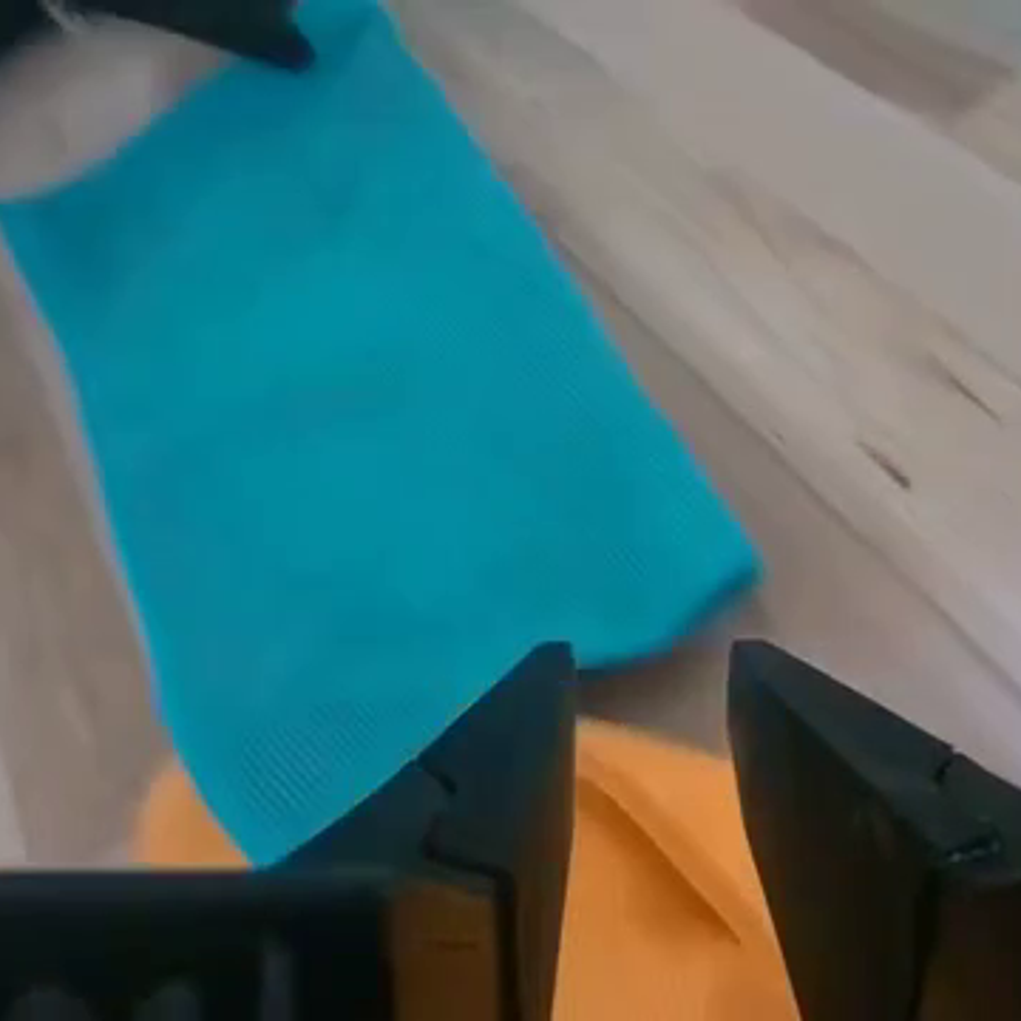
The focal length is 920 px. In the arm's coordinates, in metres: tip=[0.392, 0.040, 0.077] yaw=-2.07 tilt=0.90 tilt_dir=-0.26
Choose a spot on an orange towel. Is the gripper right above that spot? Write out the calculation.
Orange towel: at (667, 954)
Where the gripper would land: (745, 818)
Error right in the picture ≈ -0.015 m
Error up in the picture ≈ -0.025 m
Picture right, in the arm's axes = (cos(yaw), sin(yaw)) = (cos(-2.07), sin(-2.07)) = (-0.479, -0.878)
Picture up, in the arm's axes = (-sin(yaw), cos(yaw)) = (0.878, -0.479)
Move = error right × picture right + error up × picture up = -0.015 × (-0.479, -0.878) + (-0.025) × (0.878, -0.479) = (-0.015, 0.025) m
Goal = tip + move = (0.392, 0.040) + (-0.015, 0.025) = (0.377, 0.065) m
Distance to move = √((-0.015)² + 0.025²) = 0.029 m
Lined up (within 0.02 m)? 0.029 ≥ 0.02, so no
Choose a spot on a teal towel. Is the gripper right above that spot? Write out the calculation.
Teal towel: at (409, 497)
Where the gripper would land: (745, 818)
Error right in the picture ≈ -0.077 m
Error up in the picture ≈ 0.082 m
Picture right, in the arm's axes = (cos(yaw), sin(yaw)) = (cos(-2.07), sin(-2.07)) = (-0.479, -0.878)
Picture up, in the arm's axes = (-sin(yaw), cos(yaw)) = (0.878, -0.479)
Move = error right × picture right + error up × picture up = -0.077 × (-0.479, -0.878) + 0.082 × (0.878, -0.479) = (0.109, 0.028) m
Goal = tip + move = (0.392, 0.040) + (0.109, 0.028) = (0.501, 0.068) m
Distance to move = √(0.109² + 0.028²) = 0.113 m
Lined up (within 0.02 m)? 0.113 ≥ 0.02, so no
